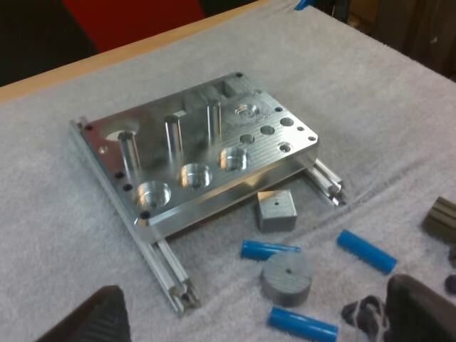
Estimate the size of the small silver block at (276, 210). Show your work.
Actual span ≈ 4.7 cm
Opposite edges: (275, 191), (278, 232)
Span in pixels = √((278 − 275)² + (232 − 191)²) = 41 px
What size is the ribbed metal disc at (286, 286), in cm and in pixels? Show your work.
Actual span ≈ 5.4 cm
Opposite edges: (286, 252), (286, 306)
Span in pixels = 306 − 252 = 54 px
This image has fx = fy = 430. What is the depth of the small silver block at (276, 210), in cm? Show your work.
Depth = focal length × actual span ÷ span in pixels = 430 × 4.7 ÷ 41 = 49.3 cm
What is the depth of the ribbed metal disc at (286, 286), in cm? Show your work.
Depth = focal length × actual span ÷ span in pixels = 430 × 5.4 ÷ 54 = 43.0 cm
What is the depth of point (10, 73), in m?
0.972
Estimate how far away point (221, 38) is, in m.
0.812
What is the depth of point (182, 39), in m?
0.806
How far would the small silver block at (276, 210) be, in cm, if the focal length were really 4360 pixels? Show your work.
Depth = focal length × actual span ÷ span in pixels = 4360 × 4.7 ÷ 41 = 499.8 cm
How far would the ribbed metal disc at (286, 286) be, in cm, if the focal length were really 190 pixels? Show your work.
Depth = focal length × actual span ÷ span in pixels = 190 × 5.4 ÷ 54 = 19.0 cm
